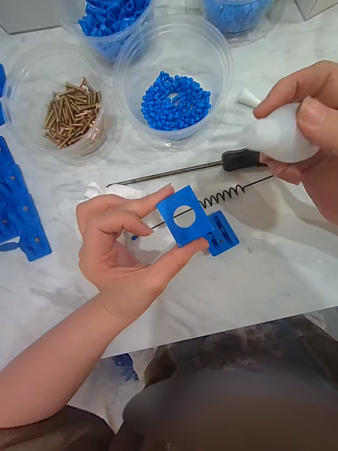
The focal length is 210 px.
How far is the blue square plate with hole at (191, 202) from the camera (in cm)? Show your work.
Edge pixels: (172, 194), (197, 239)
Physical span ≈ 4.2 cm
Apparent span = √((197 − 172)² + (239 − 194)²) = 51 px
Distance from the camera = focal length × physical span ÷ apparent span = 210 × 4.2 ÷ 51 = 17.3 cm
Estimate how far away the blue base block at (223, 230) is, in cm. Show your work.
Edge pixels: (208, 215), (226, 250)
Physical span ≈ 4.7 cm
Apparent span = √((226 − 208)² + (250 − 215)²) = 39 px
Distance from the camera = focal length × physical span ÷ apparent span = 210 × 4.7 ÷ 39 = 25.3 cm
